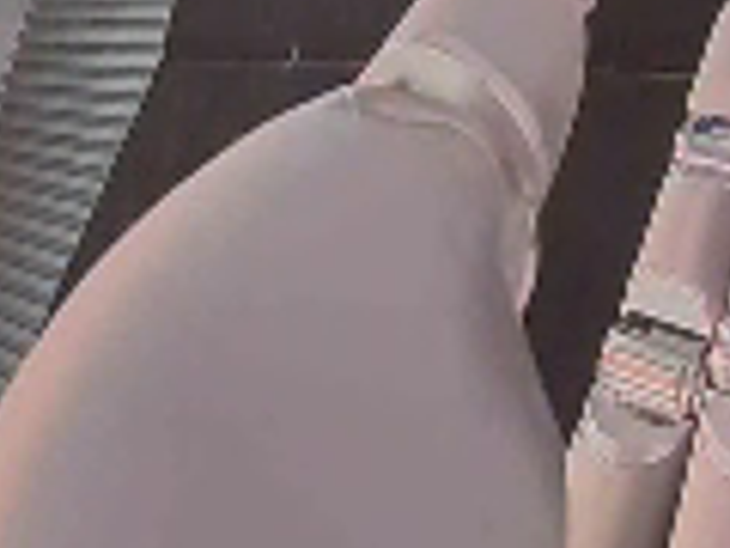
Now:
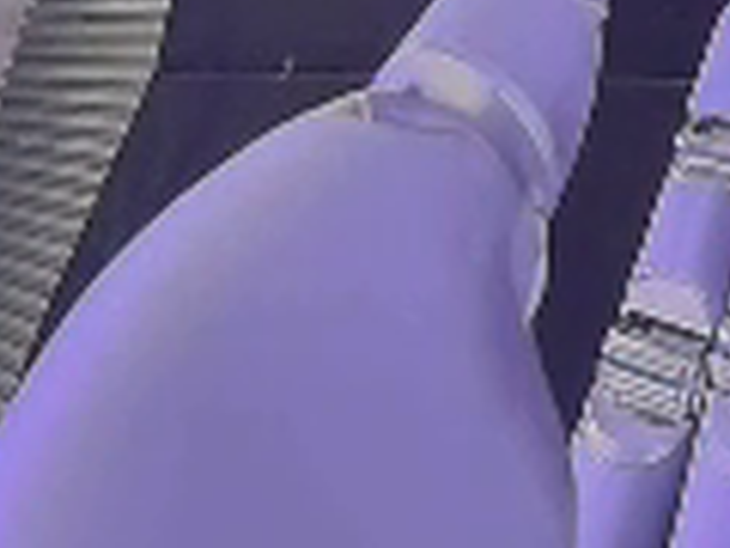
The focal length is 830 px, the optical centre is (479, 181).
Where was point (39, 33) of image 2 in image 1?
[45, 18]
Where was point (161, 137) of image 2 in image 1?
[168, 124]
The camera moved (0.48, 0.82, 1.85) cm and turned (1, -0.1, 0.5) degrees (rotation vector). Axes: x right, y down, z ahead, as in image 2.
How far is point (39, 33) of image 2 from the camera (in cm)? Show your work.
In image 1: (45, 18)
Lens distortion: too large to triangulate
Depth ≈ 143.0 cm
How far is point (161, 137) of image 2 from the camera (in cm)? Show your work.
In image 1: (168, 124)
Lens distortion: too large to triangulate
Depth ≈ 114.9 cm
